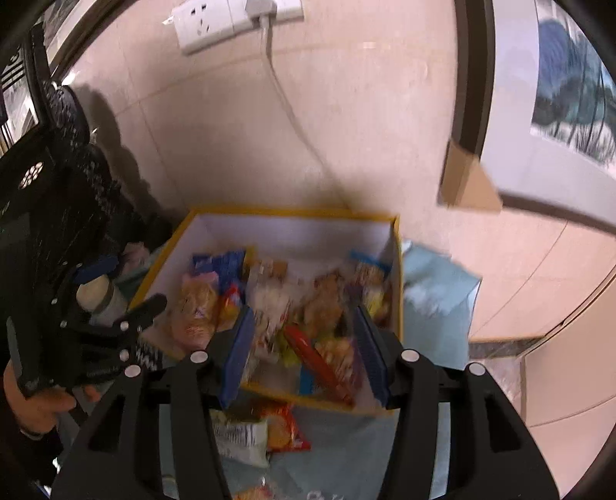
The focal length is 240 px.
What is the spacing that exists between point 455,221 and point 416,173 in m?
0.118

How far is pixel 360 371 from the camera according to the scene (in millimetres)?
235

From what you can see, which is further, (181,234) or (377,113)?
(181,234)

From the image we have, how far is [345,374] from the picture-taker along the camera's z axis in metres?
0.231

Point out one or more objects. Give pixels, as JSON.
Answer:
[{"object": "yellow box", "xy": [397, 292]}]

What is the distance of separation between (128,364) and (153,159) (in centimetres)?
40.1

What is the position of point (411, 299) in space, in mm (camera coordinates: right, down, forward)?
(158, 71, 324)

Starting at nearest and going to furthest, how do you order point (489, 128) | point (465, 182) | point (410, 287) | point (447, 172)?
point (489, 128) → point (465, 182) → point (447, 172) → point (410, 287)

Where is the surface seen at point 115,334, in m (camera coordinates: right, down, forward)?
(-0.124, 0.053, 0.111)

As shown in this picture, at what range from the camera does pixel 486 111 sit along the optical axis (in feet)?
0.523

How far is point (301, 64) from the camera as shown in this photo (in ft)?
0.696

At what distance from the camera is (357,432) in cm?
22.0

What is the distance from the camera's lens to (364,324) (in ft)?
0.324

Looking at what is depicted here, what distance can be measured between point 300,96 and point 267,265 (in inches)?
10.12

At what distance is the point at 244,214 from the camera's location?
34.2cm

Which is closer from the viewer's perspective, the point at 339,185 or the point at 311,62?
the point at 311,62

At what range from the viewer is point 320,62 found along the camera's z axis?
0.207 meters

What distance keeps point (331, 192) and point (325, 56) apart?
0.202 m
